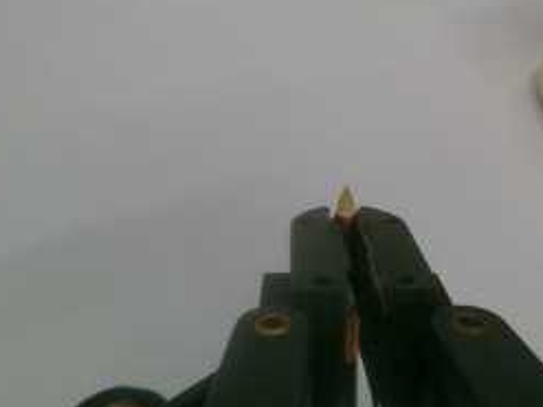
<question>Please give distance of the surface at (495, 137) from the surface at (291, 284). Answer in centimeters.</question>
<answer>26.0</answer>
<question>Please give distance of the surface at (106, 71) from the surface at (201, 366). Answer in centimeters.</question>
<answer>17.2</answer>
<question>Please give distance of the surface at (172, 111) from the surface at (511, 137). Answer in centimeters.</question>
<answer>20.8</answer>
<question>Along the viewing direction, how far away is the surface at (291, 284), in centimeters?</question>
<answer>7.9</answer>
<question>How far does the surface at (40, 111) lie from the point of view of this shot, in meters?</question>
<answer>0.252</answer>
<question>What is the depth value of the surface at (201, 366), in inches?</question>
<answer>7.7</answer>
